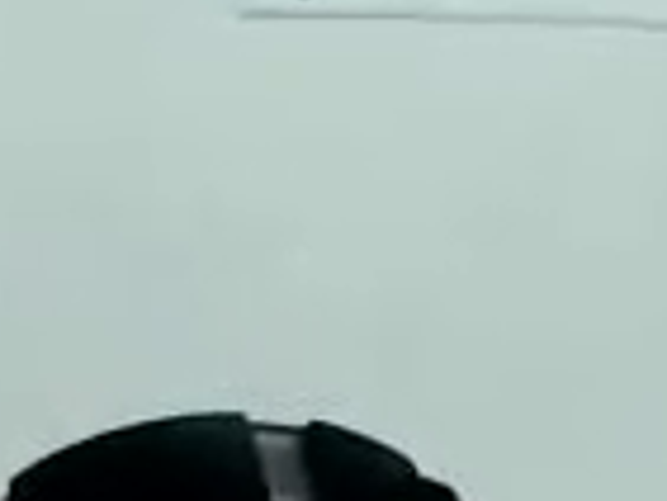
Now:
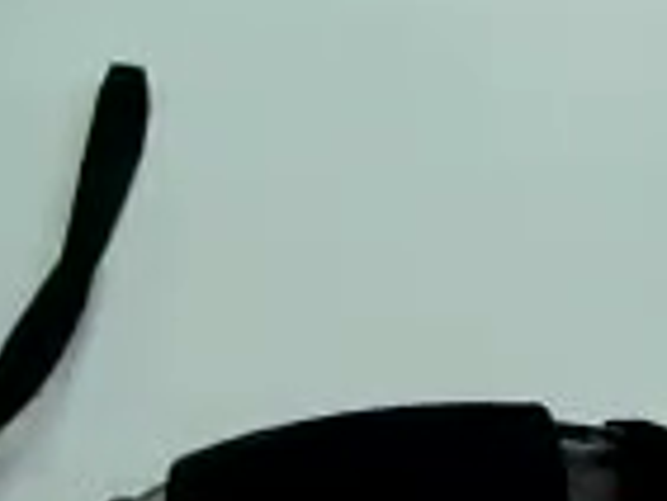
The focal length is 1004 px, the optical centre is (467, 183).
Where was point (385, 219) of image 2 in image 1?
[177, 353]
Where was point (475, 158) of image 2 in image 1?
[250, 295]
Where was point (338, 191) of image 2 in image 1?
[136, 334]
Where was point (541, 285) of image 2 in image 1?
[312, 391]
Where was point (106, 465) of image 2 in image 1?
out of view
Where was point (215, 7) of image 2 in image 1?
[23, 192]
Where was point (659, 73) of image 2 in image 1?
[409, 205]
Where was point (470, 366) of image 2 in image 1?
hidden
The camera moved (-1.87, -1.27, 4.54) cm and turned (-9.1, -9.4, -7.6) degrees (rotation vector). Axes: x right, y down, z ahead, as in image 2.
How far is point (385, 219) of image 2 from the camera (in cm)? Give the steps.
Same point in image 1: (177, 353)
Lens distortion: too large to triangulate
Depth by eye: about 23.2 cm
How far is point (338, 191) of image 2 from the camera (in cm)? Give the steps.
Same point in image 1: (136, 334)
Lens distortion: too large to triangulate
Depth by eye: about 23.7 cm
